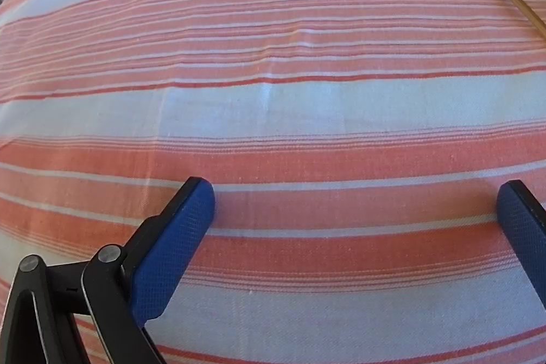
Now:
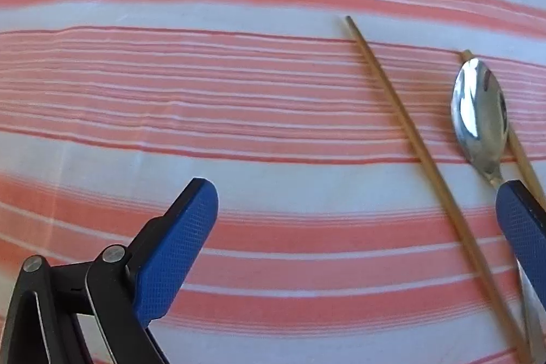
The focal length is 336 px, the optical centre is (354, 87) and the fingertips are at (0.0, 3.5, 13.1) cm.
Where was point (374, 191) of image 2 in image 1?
[538, 98]
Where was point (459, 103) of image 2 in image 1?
out of view
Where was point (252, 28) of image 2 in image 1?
out of view
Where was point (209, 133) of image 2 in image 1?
[350, 56]
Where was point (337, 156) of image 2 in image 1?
[493, 67]
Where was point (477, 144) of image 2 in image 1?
out of view
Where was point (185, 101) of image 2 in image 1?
[314, 28]
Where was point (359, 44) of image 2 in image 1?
out of view
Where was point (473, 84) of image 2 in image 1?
out of view
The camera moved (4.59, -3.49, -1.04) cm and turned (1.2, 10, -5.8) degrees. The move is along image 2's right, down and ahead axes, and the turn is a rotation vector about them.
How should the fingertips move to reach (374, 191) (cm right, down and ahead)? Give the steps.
In image 1: (538, 98)
Lens distortion: too large to triangulate
Estimated depth ≈ 15.5 cm
Right of the camera ≈ 1.0 cm
Down from the camera ≈ 5.0 cm
From the fingertips = (right, down, depth) − fingertips = (1.0, 5.0, 15.5) − (0.0, 3.5, 13.1) = (1.0, 1.5, 2.4) cm
Would closing now pinch that exact spot? no
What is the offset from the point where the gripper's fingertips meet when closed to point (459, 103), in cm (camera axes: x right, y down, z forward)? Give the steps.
In image 1: out of view, so can't triangulate
Estimated depth ≈ 18.1 cm
Right of the camera = (x − centre x) × depth ÷ focal length = (459 − 354) × 18.1 ÷ 336 = 5.7 cm
Down from the camera = (y − centre y) × depth ÷ focal length = (103 − 87) × 18.1 ÷ 336 = 0.9 cm
From the fingertips = (right, down, depth) − fingertips = (5.7, 0.9, 18.1) − (0.0, 3.5, 13.1) = (5.7, -2.6, 5.0) cm
Would closing now pinch that exact spot? no
